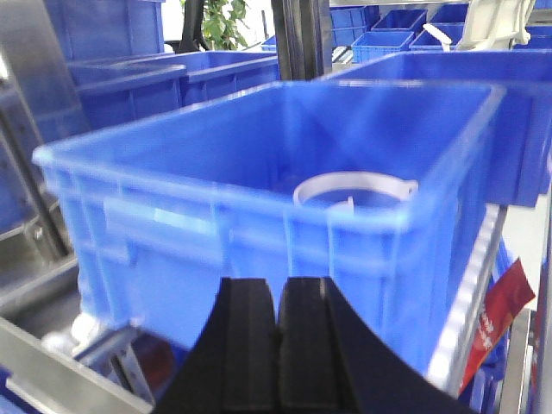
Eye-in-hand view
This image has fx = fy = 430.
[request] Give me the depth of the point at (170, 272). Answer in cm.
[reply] 32.2 cm.
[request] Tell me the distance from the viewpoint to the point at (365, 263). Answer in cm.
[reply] 22.2 cm.
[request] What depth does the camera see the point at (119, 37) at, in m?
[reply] 1.139 m.
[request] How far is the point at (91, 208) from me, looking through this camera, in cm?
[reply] 34.3 cm.
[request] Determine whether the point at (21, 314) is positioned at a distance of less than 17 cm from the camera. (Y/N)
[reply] N.
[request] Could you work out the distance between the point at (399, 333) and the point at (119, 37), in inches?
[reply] 44.3 in.
